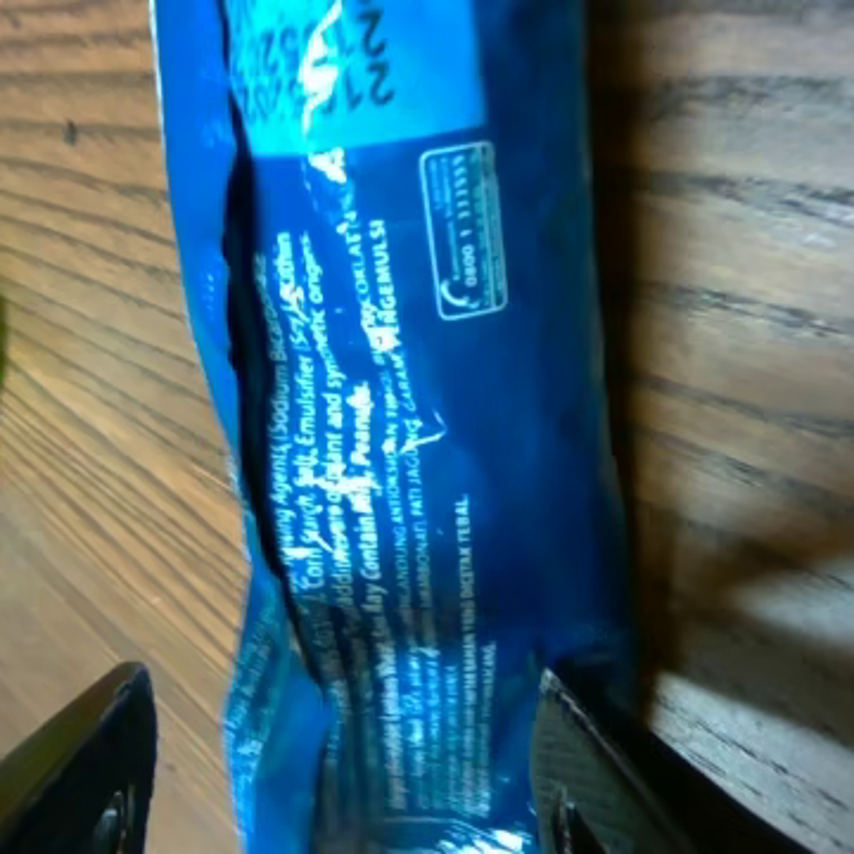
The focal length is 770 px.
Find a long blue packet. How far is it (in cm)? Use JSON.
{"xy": [375, 134], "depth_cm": 6.7}
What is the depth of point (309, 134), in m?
0.07
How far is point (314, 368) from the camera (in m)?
0.08
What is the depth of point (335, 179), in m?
0.07
